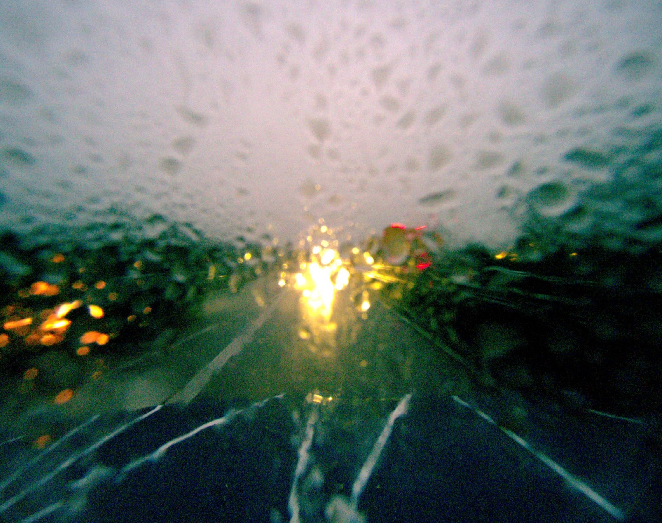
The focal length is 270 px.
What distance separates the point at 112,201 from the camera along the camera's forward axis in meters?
55.8

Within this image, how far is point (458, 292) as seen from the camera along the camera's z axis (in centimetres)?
698

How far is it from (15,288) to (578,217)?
70.7 m

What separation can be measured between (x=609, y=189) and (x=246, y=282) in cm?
3469

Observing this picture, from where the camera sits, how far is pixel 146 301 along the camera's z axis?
6.38 metres

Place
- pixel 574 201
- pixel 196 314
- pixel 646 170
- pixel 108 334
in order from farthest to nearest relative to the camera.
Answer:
1. pixel 574 201
2. pixel 646 170
3. pixel 196 314
4. pixel 108 334

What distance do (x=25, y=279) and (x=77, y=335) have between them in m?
8.11

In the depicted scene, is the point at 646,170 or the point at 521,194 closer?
the point at 646,170

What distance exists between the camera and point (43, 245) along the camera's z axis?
35.0 ft

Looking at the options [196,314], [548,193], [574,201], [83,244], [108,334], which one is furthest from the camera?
[574,201]

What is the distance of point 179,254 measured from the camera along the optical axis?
880 inches

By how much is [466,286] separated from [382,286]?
778 centimetres

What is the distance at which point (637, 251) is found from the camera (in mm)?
15568

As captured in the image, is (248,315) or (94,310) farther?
(248,315)

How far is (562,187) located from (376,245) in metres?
34.0

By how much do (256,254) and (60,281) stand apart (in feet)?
194

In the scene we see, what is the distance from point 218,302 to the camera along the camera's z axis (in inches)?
440

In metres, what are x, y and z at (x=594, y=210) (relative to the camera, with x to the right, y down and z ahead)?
(37.83, -7.30, 40.14)

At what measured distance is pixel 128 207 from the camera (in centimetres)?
5658

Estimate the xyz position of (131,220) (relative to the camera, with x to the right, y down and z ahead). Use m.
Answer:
(-45.68, -9.34, 58.77)

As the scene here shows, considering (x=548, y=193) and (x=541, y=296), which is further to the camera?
(x=548, y=193)

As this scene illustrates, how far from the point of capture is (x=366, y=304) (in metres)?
9.40

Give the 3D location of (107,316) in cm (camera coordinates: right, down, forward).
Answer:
(-466, 115, 534)
